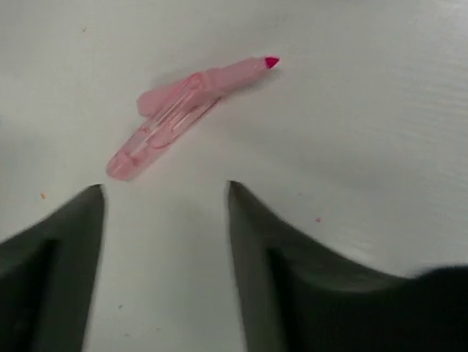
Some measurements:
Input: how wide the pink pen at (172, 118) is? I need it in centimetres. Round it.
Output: Roughly 2 centimetres.
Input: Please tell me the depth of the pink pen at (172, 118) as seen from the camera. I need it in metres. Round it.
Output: Roughly 0.24 metres from the viewpoint.
